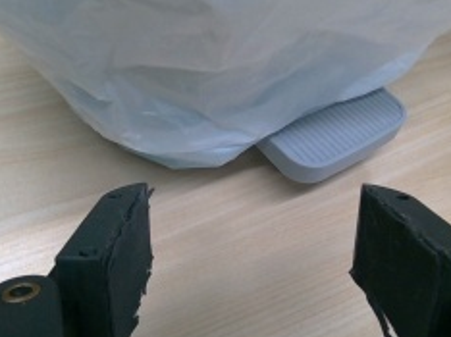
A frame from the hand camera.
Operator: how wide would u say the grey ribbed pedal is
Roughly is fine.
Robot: approximately 27 mm
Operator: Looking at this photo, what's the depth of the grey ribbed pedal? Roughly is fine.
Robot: approximately 173 mm
